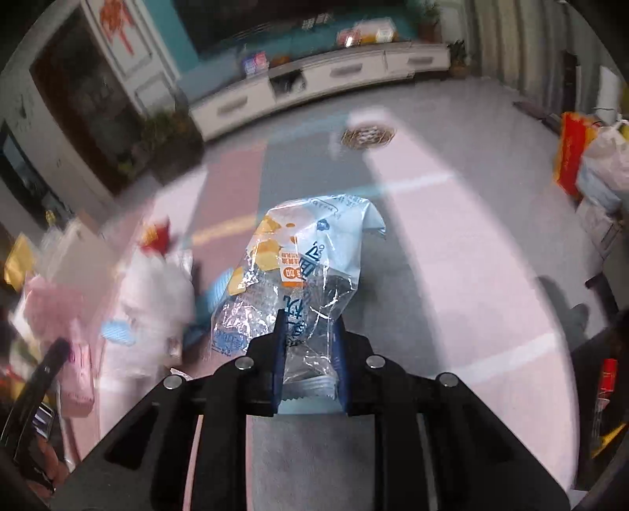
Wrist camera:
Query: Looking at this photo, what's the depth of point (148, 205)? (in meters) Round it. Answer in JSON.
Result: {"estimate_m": 0.44}
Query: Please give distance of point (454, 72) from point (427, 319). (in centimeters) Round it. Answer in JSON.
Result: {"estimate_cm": 233}
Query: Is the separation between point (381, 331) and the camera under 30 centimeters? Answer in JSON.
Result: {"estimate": true}
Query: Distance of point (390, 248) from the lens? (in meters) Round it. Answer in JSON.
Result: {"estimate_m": 0.22}
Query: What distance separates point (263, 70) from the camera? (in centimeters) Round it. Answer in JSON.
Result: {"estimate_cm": 128}
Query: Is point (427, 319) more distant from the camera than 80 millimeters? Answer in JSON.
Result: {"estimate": true}
